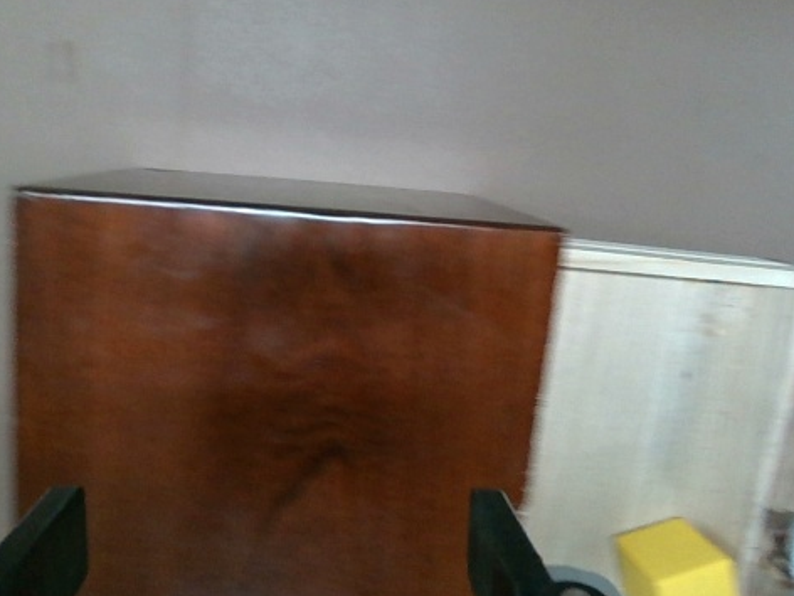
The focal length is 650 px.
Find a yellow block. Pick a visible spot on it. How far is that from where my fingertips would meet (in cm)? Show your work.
Where the fingertips would meet: at (278, 504), depth ≈ 16.4 cm
Yellow block: at (675, 571), depth ≈ 40.7 cm
Forward = object depth - fingertip depth = 40.7 - 16.4 = 24.3 cm
Right of the fingertips ≈ 23.5 cm
Down from the fingertips ≈ 13.5 cm
Distance = sqrt(forward^2 + right^2 + down^2) = sqrt(24.3^2 + 23.5^2 + 13.5^2) = 36.4 cm
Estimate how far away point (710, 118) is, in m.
0.501
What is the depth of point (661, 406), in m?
0.428
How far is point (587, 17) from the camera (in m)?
0.486
